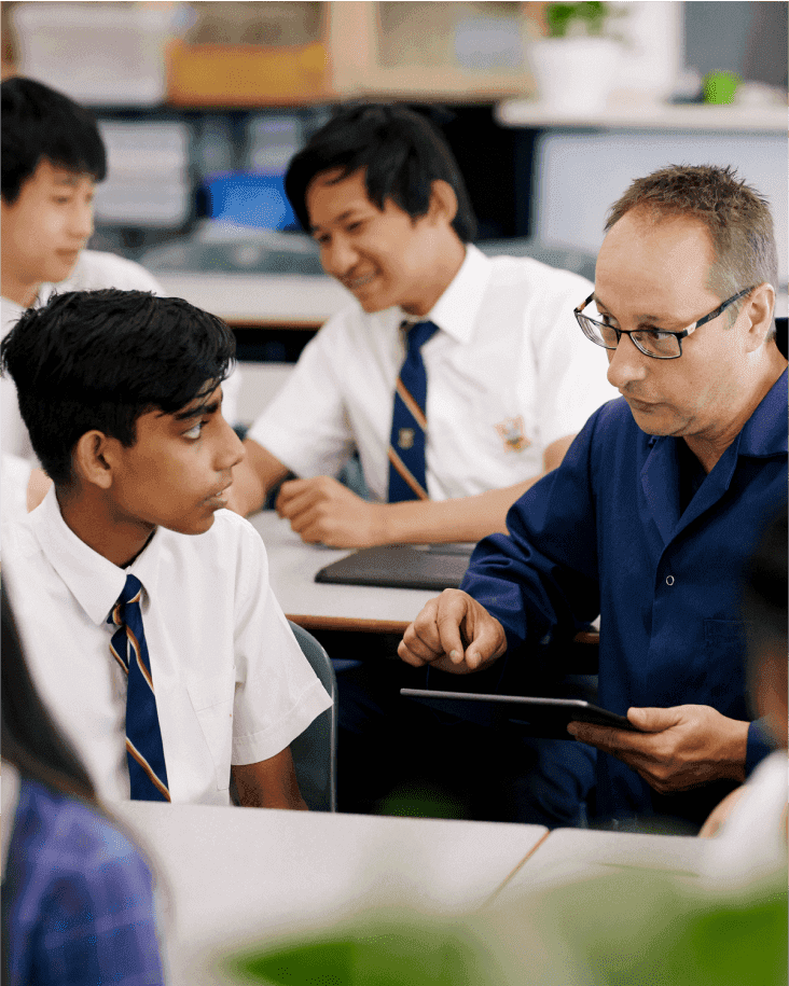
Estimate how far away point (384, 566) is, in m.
2.46
